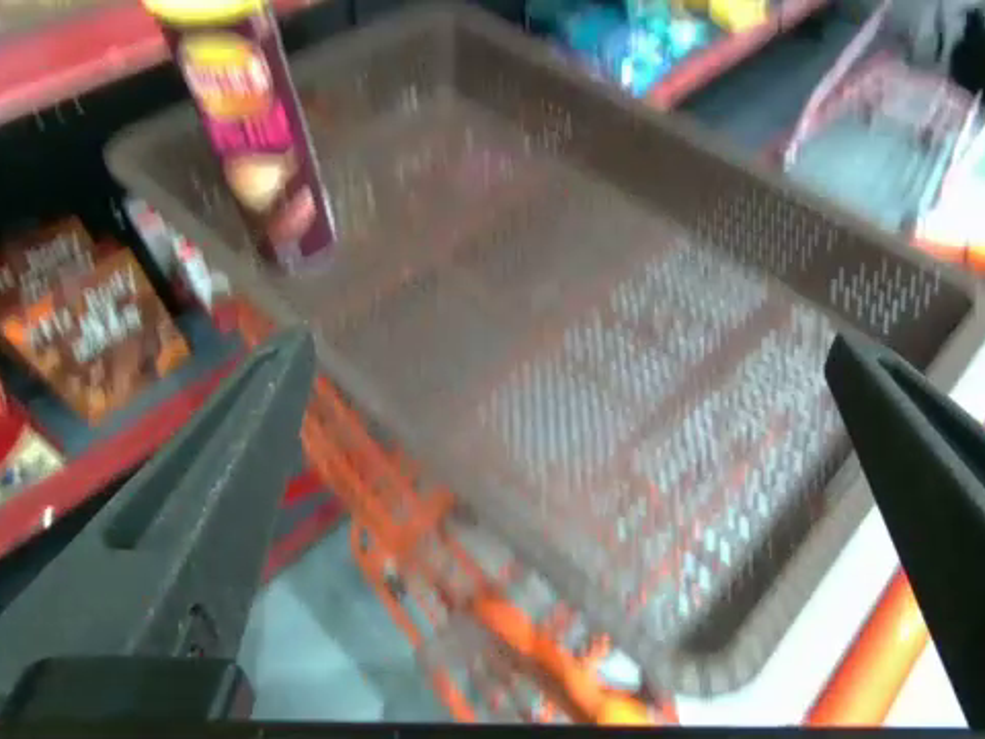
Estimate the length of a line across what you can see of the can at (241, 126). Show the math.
True size: about 6.6 cm
Opposite edges: (210, 141), (299, 100)
Apparent size = sqrt((299 - 210)^2 + (141 - 100)^2) = 98 px
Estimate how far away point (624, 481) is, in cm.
44.2
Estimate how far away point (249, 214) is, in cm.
50.7
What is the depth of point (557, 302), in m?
0.52
